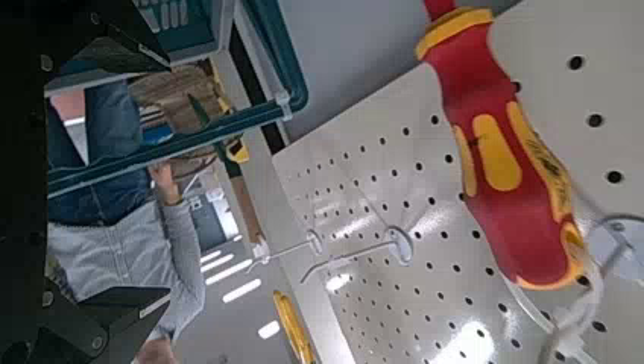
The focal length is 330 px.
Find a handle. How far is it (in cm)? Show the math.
Location: (515, 175)
Edge pixels: (436, 20), (563, 285)
Span in pixels = √((563 − 436)² + (285 − 20)²) = 294 px
Actual span ≈ 9.7 cm
Depth = focal length × actual span / span in pixels = 330 × 9.7 / 294 = 10.9 cm
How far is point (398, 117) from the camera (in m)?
0.255
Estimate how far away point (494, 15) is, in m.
0.190
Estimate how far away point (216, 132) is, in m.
0.193
